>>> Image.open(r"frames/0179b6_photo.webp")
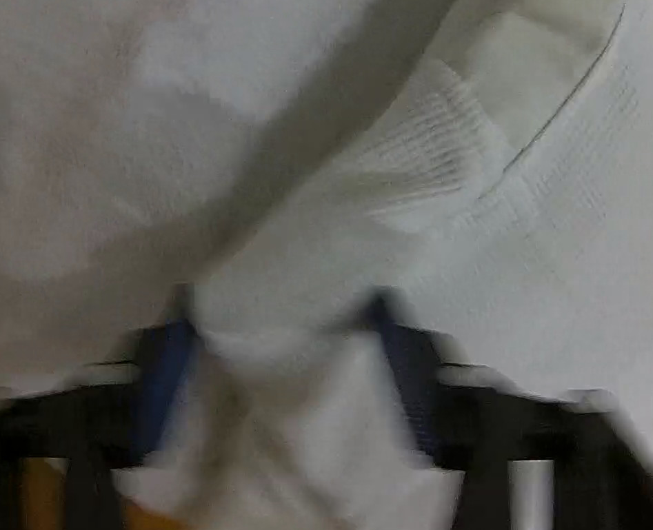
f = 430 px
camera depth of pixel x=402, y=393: 9 centimeters.
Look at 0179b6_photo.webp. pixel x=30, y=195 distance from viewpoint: 9 centimeters.
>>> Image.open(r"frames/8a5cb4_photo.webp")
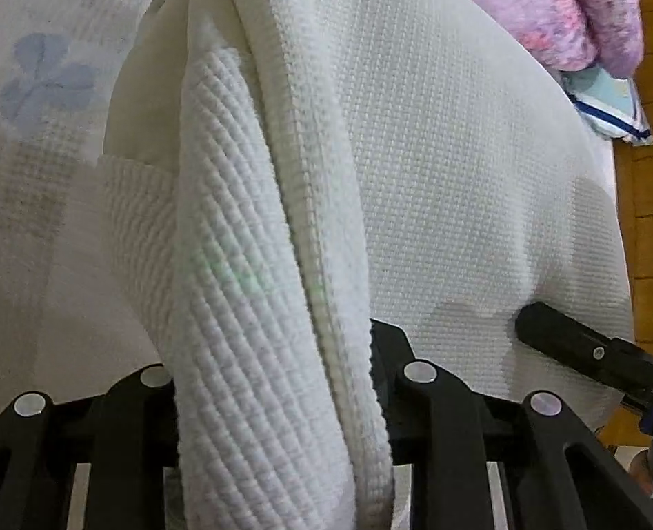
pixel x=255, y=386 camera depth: 7 centimeters.
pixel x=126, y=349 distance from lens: 31 centimeters.
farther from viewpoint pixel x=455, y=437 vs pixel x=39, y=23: Pixel x=39, y=23.
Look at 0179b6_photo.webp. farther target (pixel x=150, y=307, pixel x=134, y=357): Pixel x=150, y=307.
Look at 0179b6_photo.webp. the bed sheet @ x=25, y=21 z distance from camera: 8 centimeters.
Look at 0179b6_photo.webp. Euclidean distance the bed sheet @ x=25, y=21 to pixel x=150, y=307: 9 centimeters.
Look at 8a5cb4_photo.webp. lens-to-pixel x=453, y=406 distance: 8 centimeters.
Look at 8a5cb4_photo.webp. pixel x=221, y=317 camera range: 7 centimeters.
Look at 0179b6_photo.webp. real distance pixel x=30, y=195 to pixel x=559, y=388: 21 centimeters.
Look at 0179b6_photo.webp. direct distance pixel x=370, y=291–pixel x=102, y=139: 8 centimeters.
